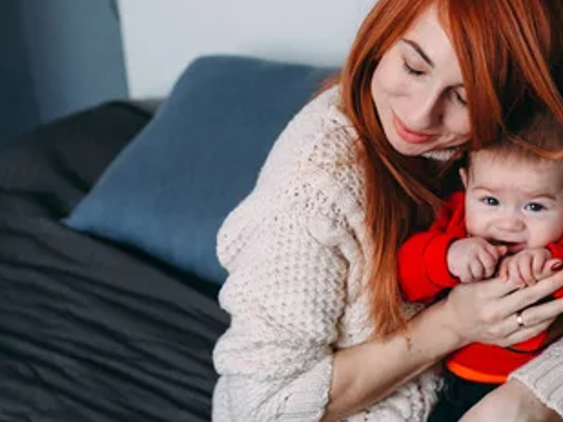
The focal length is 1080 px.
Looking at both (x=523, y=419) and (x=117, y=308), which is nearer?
(x=523, y=419)

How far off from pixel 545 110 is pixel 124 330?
2.63 ft

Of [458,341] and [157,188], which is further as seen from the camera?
[157,188]

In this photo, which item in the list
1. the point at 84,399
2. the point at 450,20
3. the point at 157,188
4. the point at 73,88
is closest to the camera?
the point at 450,20

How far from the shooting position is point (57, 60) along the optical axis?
2.79m

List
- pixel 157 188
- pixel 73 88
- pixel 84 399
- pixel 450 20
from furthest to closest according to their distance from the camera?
pixel 73 88
pixel 157 188
pixel 84 399
pixel 450 20

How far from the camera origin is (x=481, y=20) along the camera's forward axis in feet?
3.48

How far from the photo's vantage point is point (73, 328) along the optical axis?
1.67m

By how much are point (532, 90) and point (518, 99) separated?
18mm

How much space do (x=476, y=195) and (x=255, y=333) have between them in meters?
0.28

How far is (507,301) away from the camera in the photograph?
1.09m

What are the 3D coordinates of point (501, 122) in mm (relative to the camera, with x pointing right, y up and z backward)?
(223, 90, -1084)

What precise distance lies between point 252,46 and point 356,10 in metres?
0.28

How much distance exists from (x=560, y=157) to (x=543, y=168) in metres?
0.02

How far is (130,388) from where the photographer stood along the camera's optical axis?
154cm

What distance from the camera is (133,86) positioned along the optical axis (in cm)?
255

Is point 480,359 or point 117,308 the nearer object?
point 480,359

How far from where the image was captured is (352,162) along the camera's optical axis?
1.18 meters

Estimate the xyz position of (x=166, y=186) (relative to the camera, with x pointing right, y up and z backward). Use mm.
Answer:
(-190, 41, -1827)

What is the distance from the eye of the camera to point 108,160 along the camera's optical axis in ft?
6.94

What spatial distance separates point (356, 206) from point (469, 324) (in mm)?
174

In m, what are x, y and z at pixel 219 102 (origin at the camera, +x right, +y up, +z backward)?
(-0.11, 0.19, -1.91)

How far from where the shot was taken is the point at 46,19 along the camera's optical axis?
8.96 ft
